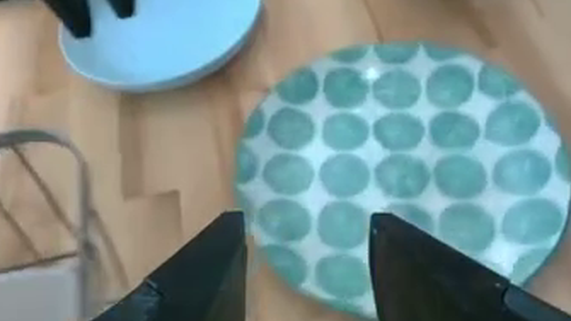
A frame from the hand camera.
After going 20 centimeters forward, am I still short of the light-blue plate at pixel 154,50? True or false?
True
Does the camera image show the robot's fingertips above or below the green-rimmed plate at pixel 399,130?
The robot's fingertips appear below the green-rimmed plate at pixel 399,130 in the camera image.
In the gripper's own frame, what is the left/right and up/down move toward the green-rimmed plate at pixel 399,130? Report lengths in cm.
It's 9 centimeters right and 7 centimeters down in the gripper's frame.
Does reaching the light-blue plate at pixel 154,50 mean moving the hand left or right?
That's left.
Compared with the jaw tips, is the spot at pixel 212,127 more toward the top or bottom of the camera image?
The spot at pixel 212,127 is closer to the top edge than the jaw tips.
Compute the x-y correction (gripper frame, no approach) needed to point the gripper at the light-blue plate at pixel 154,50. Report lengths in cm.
In the end effector's frame, pointing the fingers straight at the light-blue plate at pixel 154,50 calls for a shift of 10 centimeters left and 4 centimeters down.
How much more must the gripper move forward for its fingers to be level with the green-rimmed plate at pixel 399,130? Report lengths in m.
Close to 0.27 meters.
